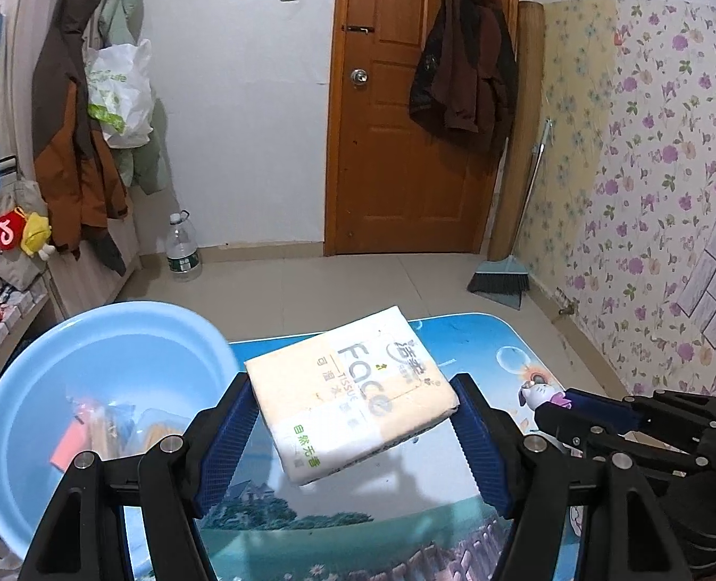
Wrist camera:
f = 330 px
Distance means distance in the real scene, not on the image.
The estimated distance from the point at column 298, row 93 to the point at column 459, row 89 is 0.69 metres.
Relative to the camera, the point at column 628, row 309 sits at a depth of 0.92 metres.
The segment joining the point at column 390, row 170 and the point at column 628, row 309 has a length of 1.23 metres.
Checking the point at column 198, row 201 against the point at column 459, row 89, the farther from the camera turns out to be the point at column 198, row 201.
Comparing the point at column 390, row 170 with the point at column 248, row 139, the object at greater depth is the point at column 390, row 170.
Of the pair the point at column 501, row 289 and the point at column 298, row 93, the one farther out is the point at column 501, row 289.
